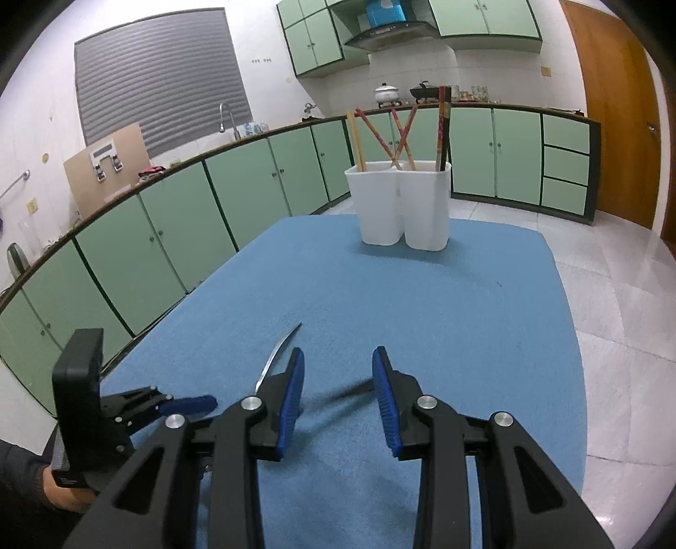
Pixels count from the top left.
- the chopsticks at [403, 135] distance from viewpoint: 33.3 centimetres
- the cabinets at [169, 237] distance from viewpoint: 125.7 centimetres
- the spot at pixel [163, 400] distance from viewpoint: 19.4 centimetres
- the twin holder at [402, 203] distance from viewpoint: 35.3 centimetres
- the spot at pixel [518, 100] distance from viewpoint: 136.2 centimetres
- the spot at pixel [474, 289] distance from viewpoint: 29.0 centimetres
